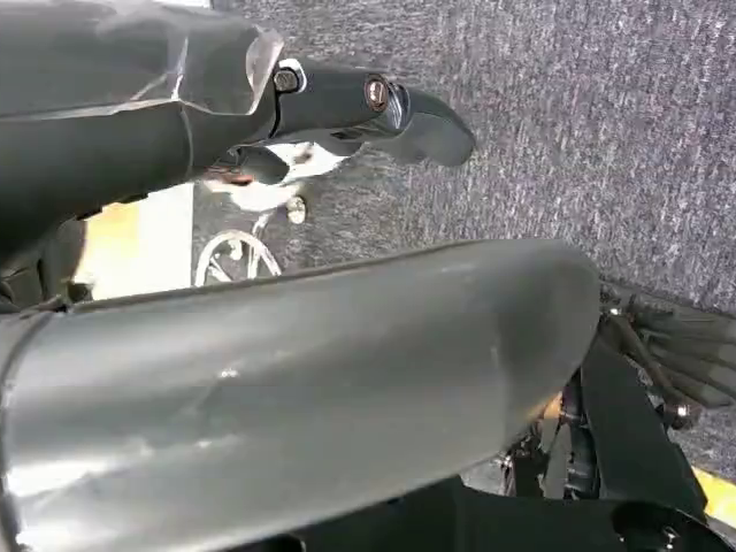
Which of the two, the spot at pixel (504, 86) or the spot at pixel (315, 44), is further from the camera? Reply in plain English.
Of the two, the spot at pixel (504, 86) and the spot at pixel (315, 44), the farther is the spot at pixel (315, 44).

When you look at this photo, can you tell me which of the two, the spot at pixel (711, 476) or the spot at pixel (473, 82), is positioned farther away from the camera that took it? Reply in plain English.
Of the two, the spot at pixel (711, 476) and the spot at pixel (473, 82), the farther is the spot at pixel (473, 82).

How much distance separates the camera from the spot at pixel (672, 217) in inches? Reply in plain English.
In camera coordinates, the spot at pixel (672, 217) has a depth of 20 in.

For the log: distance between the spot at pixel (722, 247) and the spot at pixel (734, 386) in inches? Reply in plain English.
Going straight from the spot at pixel (722, 247) to the spot at pixel (734, 386) covers 5 in.

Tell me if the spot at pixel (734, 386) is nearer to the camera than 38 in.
yes

